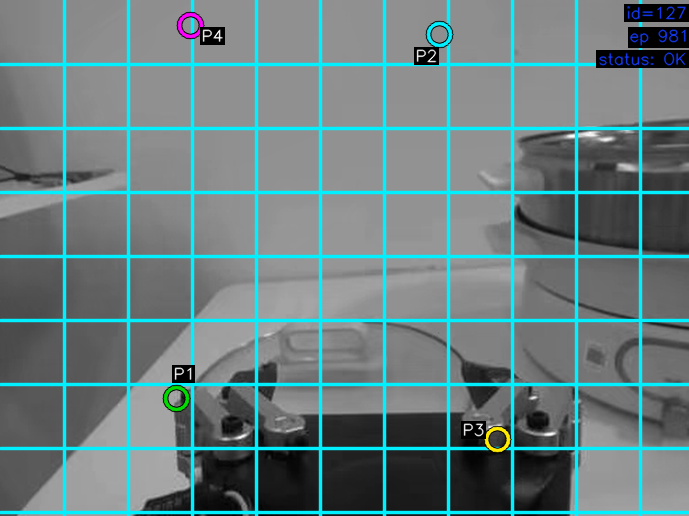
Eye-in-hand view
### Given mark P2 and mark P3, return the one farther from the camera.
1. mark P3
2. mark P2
2

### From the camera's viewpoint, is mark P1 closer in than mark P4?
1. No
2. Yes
2

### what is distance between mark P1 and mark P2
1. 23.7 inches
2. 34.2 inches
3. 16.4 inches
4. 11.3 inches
1

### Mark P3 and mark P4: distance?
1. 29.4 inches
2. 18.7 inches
1

